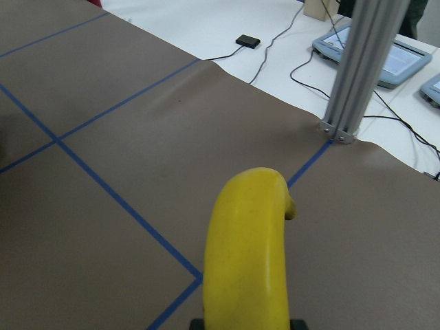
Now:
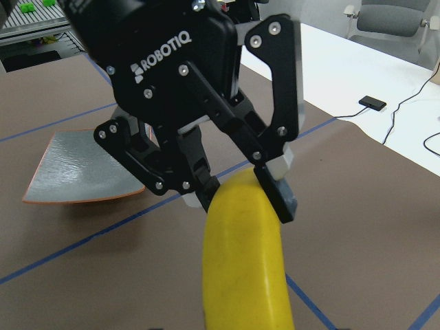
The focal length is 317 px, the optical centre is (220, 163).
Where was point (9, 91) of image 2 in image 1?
out of view
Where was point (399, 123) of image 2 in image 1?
[271, 58]
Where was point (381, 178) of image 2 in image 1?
[232, 110]
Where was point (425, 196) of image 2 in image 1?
[268, 122]
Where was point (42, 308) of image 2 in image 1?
out of view
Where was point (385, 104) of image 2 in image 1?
[259, 41]
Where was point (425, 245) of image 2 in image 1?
[261, 164]
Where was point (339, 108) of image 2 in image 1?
[217, 50]
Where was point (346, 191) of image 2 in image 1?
[198, 127]
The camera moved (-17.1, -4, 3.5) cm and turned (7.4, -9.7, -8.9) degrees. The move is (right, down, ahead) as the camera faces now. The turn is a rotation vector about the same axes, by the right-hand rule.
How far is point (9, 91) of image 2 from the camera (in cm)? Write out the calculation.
Same point in image 1: out of view, so can't triangulate
Estimated depth ~ 94.2 cm
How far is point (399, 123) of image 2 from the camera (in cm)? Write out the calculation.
Same point in image 1: (271, 58)
Lens distortion: small
With the camera's turn undone = (271, 58) rotated by (-7.4, 9.7, 8.9) degrees = (338, 111)
Shift in x = 338 - 399 = -61 px
Pixels from centre = 338 - 220 = 118 px
Depth = (focal length * move right - pixels from centre * move ahead) / shift = (317 * (-17.1) - 118 * 3.5) / (-61) = (-5420.7 - 413) / (-61) = -5833.7 / (-61) = 95.6 cm
